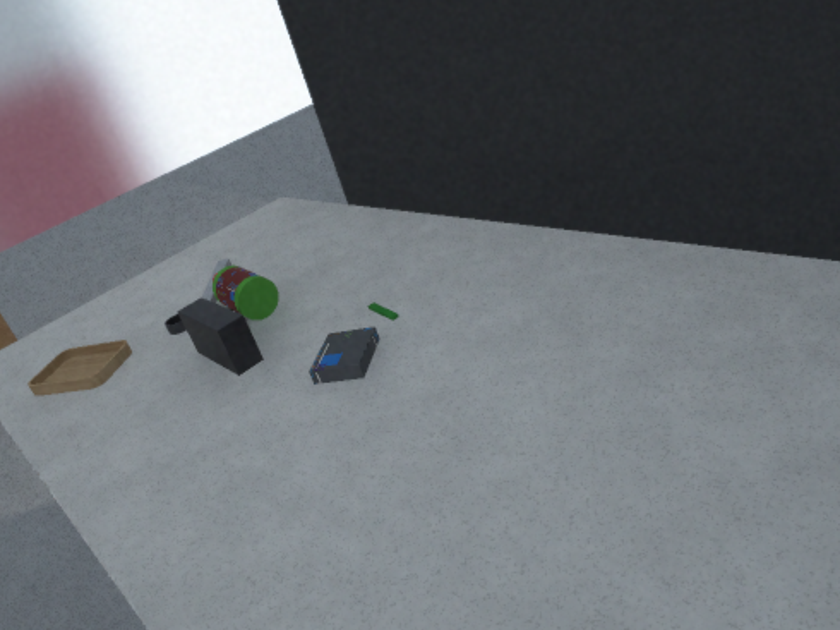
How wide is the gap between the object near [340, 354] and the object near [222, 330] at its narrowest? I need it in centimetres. 9.8
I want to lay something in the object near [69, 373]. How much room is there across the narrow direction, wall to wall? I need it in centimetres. 9.1
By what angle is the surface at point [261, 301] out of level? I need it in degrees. 90
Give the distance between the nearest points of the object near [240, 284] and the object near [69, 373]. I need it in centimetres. 14.8
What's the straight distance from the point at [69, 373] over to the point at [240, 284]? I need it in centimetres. 31.0
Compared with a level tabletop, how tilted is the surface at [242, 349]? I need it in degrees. 90
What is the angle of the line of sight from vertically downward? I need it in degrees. 62
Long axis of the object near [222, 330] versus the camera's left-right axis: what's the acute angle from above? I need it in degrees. 47
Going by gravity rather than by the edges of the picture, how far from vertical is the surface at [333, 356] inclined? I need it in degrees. 90
